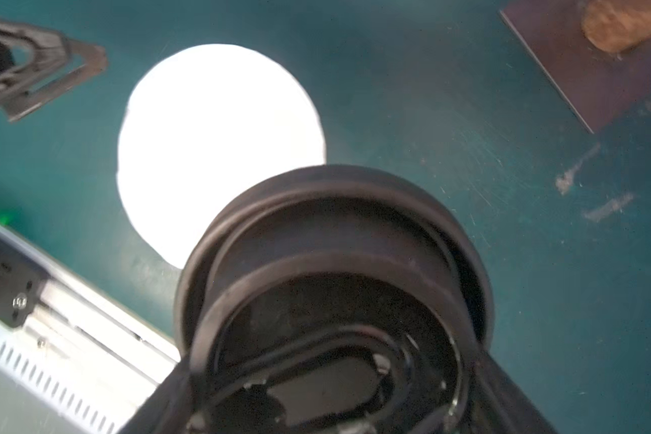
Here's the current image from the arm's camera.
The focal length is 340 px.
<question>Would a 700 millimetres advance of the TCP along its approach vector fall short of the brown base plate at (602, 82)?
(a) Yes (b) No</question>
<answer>b</answer>
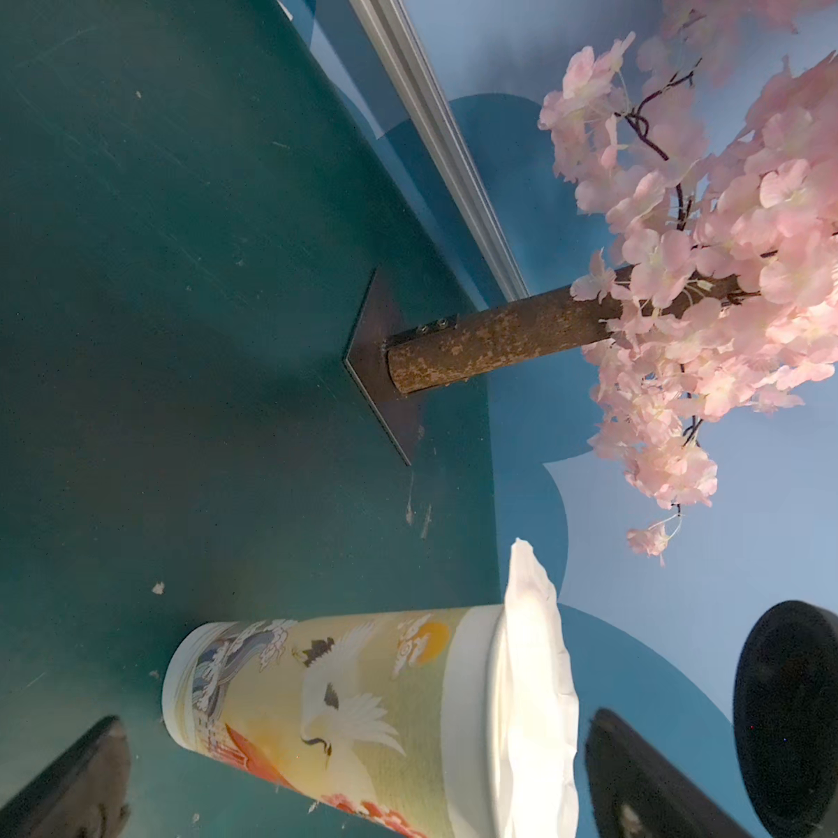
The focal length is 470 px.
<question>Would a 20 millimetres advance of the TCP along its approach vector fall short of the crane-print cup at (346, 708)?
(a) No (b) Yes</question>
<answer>b</answer>
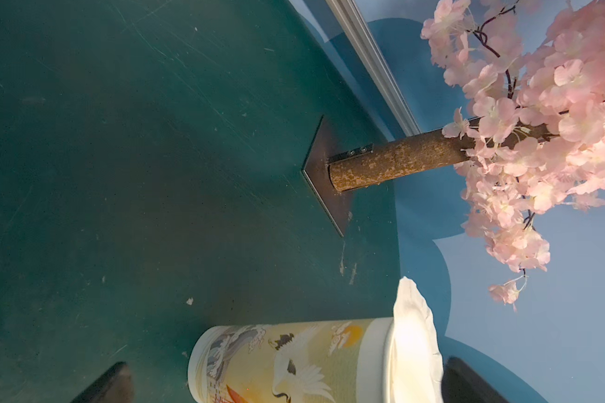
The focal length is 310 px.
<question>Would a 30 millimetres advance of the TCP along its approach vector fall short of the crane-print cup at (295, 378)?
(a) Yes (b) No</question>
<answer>a</answer>
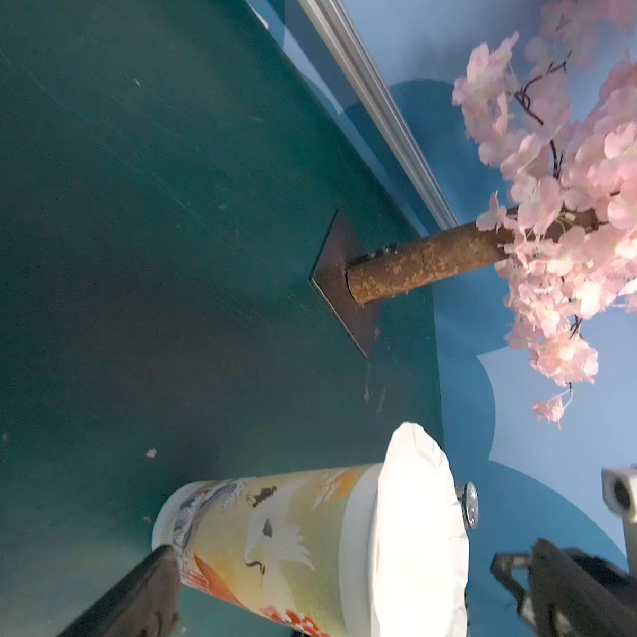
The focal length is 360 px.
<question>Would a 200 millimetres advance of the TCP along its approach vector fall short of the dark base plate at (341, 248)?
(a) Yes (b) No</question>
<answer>a</answer>
